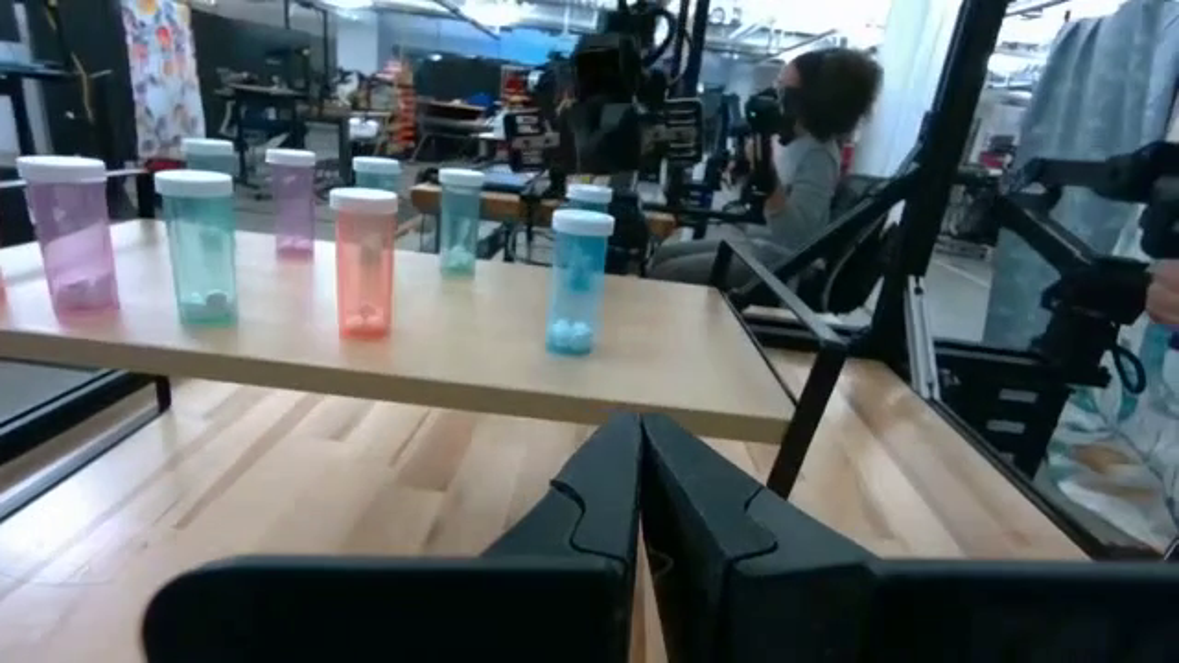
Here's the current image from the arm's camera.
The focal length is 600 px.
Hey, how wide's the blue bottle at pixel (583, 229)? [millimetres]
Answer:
About 23mm across.
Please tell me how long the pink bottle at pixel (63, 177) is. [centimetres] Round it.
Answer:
Roughly 6cm.
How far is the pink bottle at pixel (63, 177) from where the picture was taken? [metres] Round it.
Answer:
About 0.23m from the camera.
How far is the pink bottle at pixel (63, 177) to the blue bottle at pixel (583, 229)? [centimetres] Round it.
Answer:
Best guess: 21cm.
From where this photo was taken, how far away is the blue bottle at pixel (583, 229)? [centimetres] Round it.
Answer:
The depth is 25cm.
